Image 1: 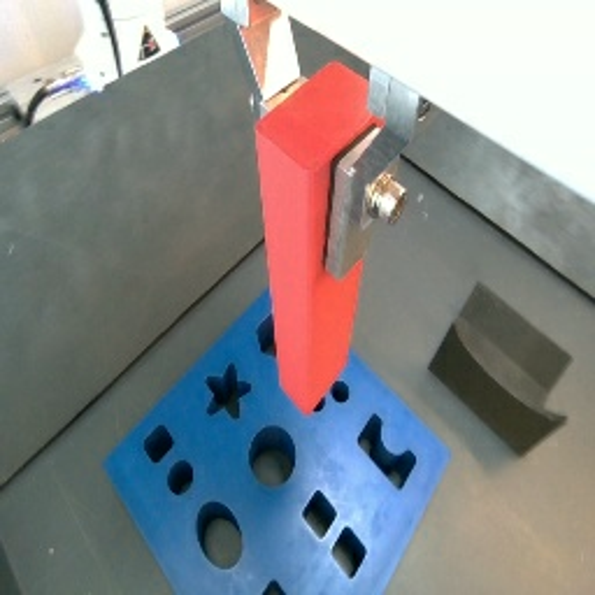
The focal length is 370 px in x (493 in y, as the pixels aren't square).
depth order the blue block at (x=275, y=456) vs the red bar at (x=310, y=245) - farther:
the blue block
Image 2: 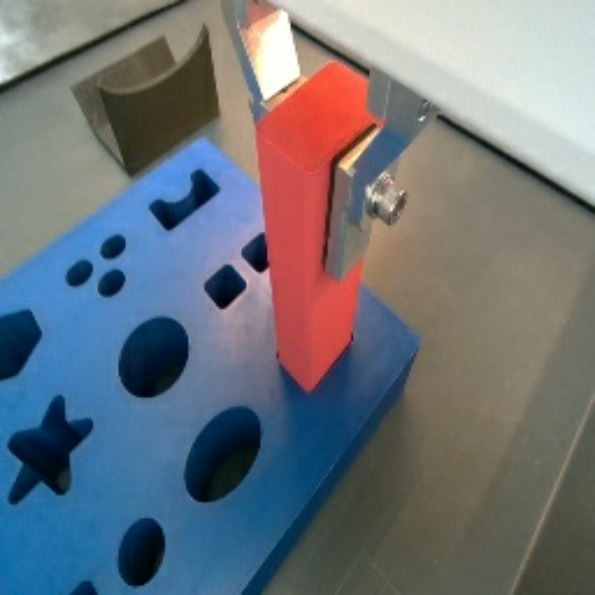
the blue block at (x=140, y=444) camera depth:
194 mm
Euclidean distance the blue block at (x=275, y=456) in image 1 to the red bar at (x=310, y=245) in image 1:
280 mm
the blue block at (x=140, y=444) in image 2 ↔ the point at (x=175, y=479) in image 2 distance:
26 mm
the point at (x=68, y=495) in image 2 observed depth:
184 mm
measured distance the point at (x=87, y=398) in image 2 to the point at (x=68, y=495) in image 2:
41 mm
